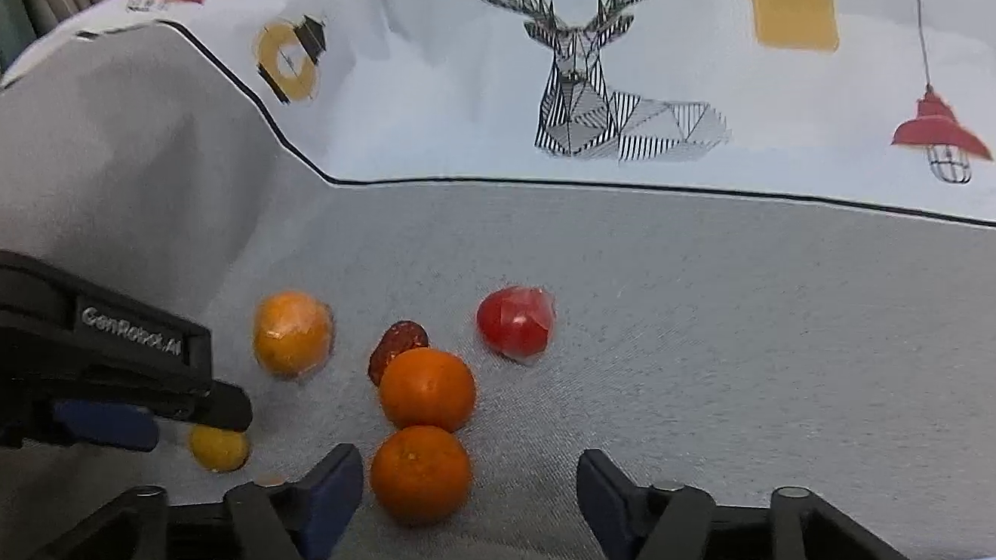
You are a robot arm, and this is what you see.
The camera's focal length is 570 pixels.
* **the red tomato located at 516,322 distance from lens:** 23 centimetres
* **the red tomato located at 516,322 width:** 3 centimetres
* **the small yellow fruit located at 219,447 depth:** 23 centimetres
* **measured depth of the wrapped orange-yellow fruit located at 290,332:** 25 centimetres
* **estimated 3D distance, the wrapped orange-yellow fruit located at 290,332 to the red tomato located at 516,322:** 10 centimetres
